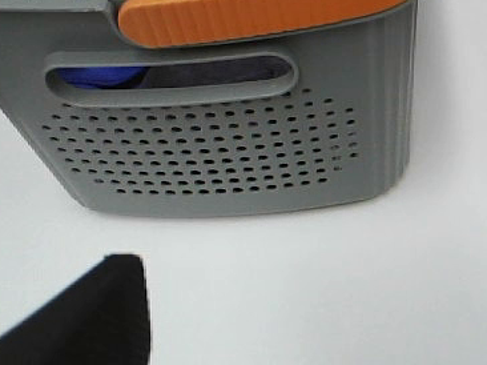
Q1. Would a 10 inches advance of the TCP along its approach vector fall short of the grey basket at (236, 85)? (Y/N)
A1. N.

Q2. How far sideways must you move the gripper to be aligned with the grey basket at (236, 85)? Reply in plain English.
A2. The horizontal offset in the image from the tool tip to the grey basket at (236, 85) is 4.8 centimetres to the left.

